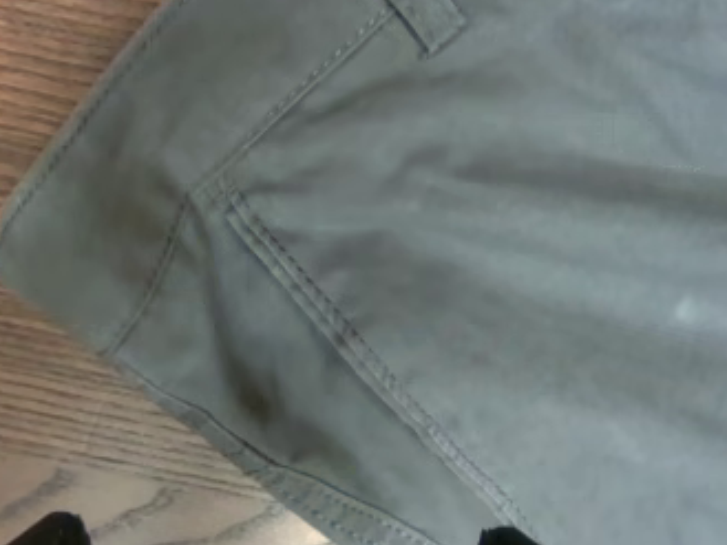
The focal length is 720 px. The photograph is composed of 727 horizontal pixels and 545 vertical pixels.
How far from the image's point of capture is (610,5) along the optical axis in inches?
7.24

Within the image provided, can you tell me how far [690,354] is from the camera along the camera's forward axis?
0.206 metres

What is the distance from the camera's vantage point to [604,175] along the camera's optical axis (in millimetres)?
192

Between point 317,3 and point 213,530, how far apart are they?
5.82 inches

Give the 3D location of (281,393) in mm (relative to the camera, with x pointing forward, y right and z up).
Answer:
(195, -23, -33)

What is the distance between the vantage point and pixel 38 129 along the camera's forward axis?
175 millimetres

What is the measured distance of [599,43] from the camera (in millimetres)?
185

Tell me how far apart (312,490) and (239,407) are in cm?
3.3

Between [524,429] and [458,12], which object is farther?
[524,429]

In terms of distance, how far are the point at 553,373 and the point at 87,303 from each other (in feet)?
0.421

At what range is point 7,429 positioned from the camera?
0.628 ft

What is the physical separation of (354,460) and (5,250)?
4.38 inches

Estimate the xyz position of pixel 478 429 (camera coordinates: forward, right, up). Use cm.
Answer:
(20.5, 3.2, -4.4)

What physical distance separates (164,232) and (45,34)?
5.7 centimetres

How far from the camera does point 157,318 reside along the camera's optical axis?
0.188 meters

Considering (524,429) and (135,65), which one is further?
(524,429)

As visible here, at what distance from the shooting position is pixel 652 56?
18.8 cm

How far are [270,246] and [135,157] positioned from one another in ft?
0.135

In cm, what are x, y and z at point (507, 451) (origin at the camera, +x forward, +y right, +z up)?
(20.7, 4.0, -5.1)

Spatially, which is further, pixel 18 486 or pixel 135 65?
pixel 18 486

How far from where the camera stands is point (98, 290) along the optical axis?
0.185 metres
